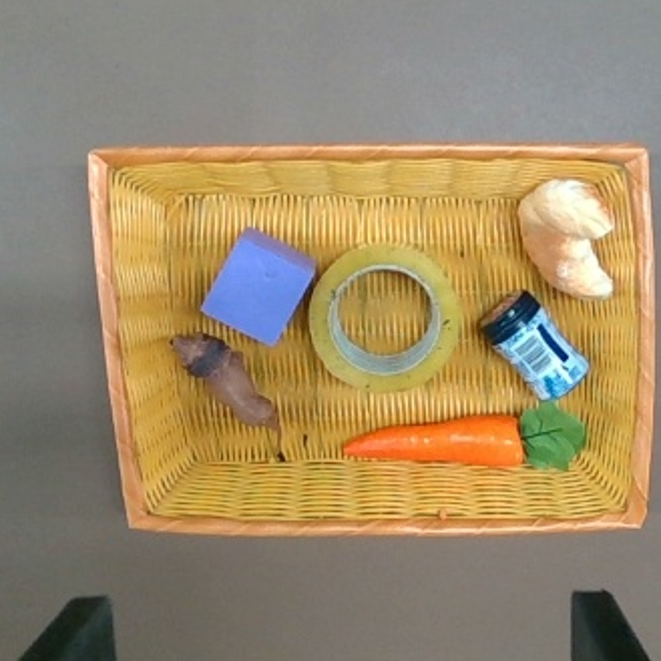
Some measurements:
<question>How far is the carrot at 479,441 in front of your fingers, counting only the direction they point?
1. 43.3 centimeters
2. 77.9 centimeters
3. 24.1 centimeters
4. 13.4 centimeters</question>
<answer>1.</answer>
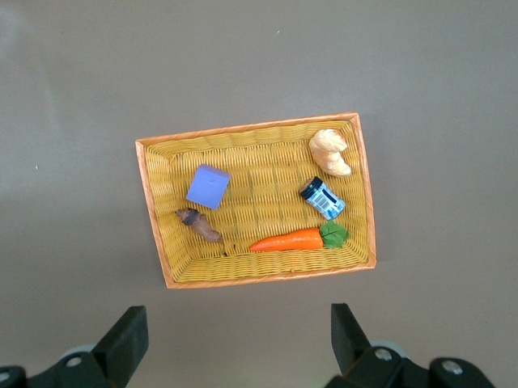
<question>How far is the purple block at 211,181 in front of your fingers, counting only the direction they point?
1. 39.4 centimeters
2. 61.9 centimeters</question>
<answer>1.</answer>
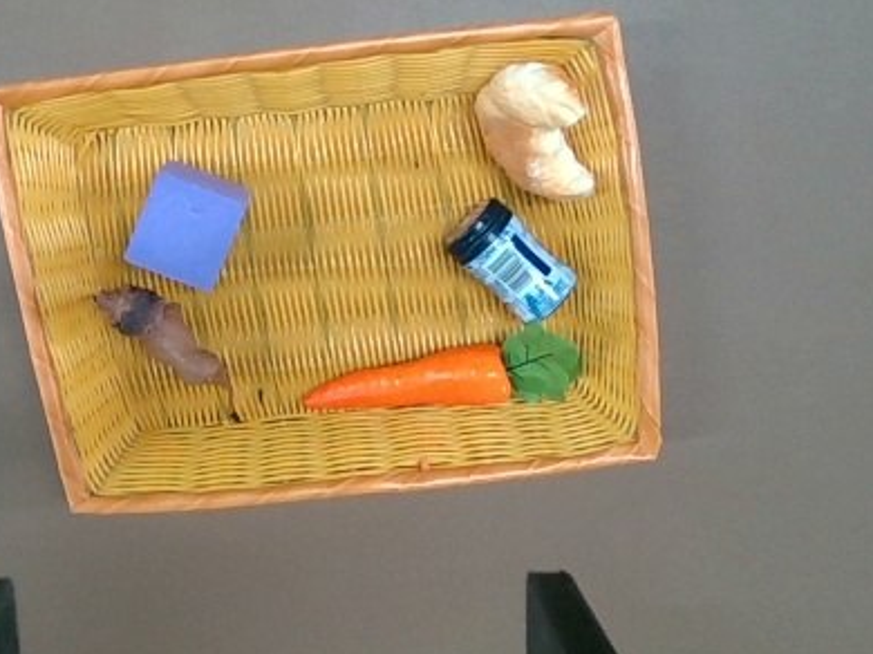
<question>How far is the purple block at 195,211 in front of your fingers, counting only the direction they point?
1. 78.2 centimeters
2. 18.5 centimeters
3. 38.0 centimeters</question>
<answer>3.</answer>
